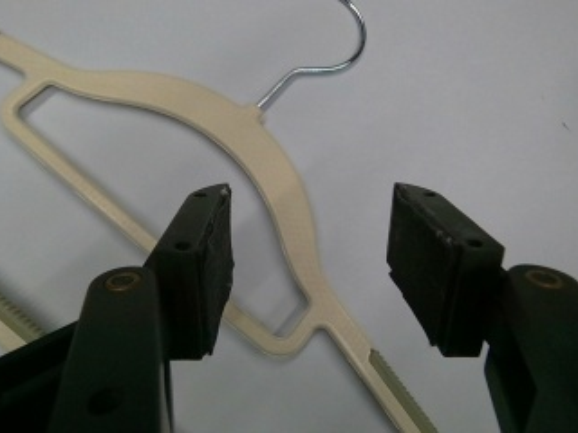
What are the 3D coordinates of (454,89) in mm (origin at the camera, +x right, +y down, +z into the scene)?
(82, -63, 194)

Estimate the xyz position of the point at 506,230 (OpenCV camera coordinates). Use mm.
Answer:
(102, 6, 183)

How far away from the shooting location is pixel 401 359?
0.164 metres

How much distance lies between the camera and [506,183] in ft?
0.617

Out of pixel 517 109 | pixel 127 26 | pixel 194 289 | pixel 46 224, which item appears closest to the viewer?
pixel 194 289

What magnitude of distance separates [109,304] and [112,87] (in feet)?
0.459

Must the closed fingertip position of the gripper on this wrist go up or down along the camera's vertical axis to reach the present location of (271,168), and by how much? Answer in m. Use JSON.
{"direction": "up", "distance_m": 0.023}

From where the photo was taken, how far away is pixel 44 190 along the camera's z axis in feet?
0.509

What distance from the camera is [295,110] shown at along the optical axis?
178mm

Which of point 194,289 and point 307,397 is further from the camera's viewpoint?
point 307,397

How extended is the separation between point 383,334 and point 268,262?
0.188ft

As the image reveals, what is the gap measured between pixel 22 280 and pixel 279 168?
0.360 ft

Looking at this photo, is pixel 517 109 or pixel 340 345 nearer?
pixel 340 345

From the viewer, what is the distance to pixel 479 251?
62 mm

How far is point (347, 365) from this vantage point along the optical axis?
0.160 meters

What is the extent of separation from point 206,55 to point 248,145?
4.7 cm

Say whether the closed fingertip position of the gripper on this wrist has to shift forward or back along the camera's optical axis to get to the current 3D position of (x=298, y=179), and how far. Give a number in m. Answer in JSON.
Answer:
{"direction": "forward", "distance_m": 0.060}

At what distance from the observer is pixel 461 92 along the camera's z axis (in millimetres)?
194

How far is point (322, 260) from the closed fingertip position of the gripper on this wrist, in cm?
5.8

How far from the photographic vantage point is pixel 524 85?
200 millimetres

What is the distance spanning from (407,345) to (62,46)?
0.196 meters

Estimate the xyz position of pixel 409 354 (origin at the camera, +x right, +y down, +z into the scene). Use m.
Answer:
(0.051, 0.058, 0.165)

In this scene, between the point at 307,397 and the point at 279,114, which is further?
the point at 279,114

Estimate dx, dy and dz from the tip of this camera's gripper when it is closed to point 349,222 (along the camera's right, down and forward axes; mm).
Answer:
(17, 1, 61)

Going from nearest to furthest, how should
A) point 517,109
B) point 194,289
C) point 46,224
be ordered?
1. point 194,289
2. point 46,224
3. point 517,109

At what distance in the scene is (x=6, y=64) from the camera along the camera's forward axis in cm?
16.2

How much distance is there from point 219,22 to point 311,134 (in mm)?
68
